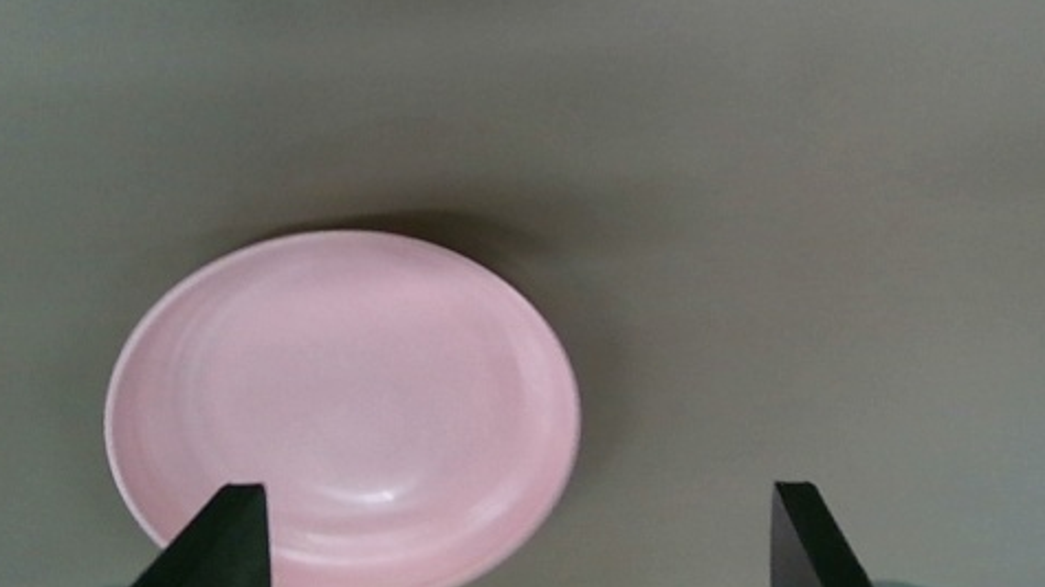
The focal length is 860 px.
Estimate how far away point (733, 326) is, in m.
0.407
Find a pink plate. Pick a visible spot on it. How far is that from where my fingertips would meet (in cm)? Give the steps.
Where the fingertips would meet: at (523, 500), depth ≈ 16.4 cm
Pink plate: at (361, 372), depth ≈ 38.3 cm
Ahead = object depth − fingertip depth = 38.3 − 16.4 = 21.9 cm
Right of the fingertips ≈ -8.6 cm
Down from the fingertips ≈ 2.5 cm
Straight-line distance = √(ahead² + right² + down²) = √(21.9² + (-8.6)² + 2.5²) = 23.7 cm
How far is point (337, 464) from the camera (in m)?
0.398
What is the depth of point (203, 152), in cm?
33.9
